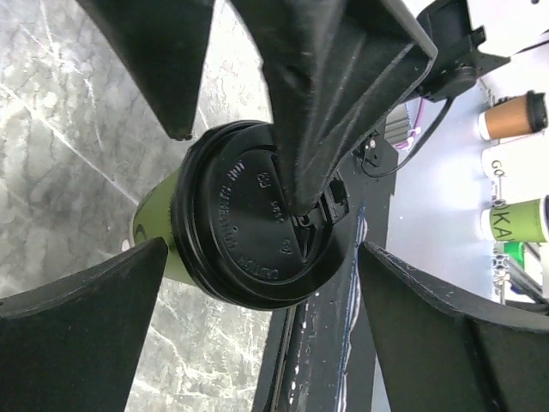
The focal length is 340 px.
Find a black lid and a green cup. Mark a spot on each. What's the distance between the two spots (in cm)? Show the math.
Black lid: pixel (256, 257), depth ≈ 13.3 cm
Green cup: pixel (519, 222), depth ≈ 59.6 cm
Offset in the image plane ≈ 44.8 cm
Depth offset = 59.6 - 13.3 = 46.3 cm
Distance = √(offset in the image plane² + depth offset²) = √(44.8² + 46.3²) = 64.4 cm
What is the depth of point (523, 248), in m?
0.755
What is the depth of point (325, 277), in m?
0.152
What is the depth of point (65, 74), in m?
0.206
